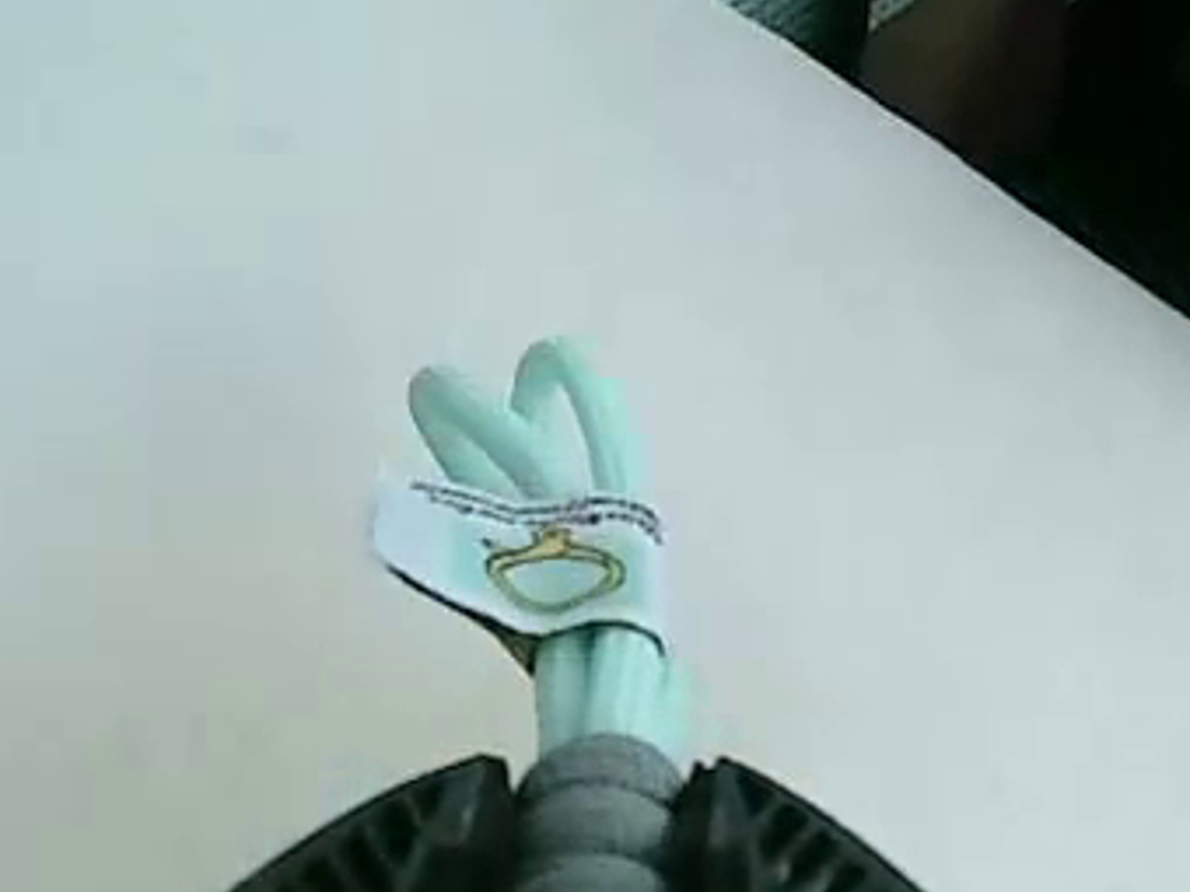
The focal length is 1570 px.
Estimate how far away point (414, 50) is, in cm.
50.6
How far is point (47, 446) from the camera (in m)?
0.42
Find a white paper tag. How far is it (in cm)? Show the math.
Pixel: (533, 564)
Endpoints: (374, 550), (660, 572)
Span in pixels = √((660 - 374)² + (572 - 550)²) = 287 px
True span ≈ 2.9 cm
Depth = focal length · true span / span in pixels = 1570 · 2.9 / 287 = 15.9 cm
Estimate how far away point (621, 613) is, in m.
0.15
